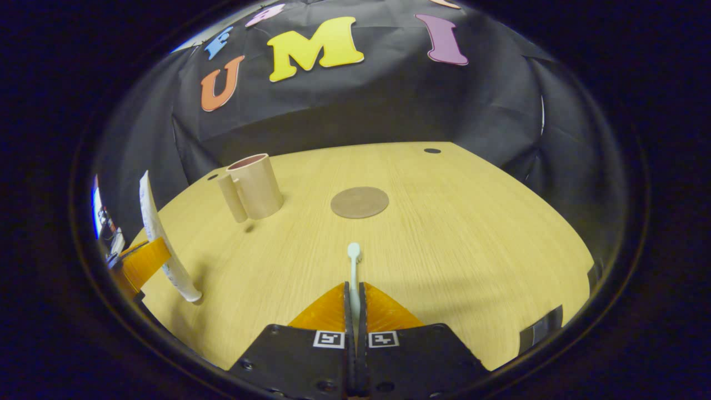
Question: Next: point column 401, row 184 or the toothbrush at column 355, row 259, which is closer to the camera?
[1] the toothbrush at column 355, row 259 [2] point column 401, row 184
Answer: [1]

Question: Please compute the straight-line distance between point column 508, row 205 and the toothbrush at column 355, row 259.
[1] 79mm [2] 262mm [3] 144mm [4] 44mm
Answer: [2]

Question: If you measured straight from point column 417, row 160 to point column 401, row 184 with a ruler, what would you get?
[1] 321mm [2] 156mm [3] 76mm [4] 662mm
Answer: [2]

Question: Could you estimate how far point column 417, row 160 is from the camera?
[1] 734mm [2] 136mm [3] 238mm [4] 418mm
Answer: [4]

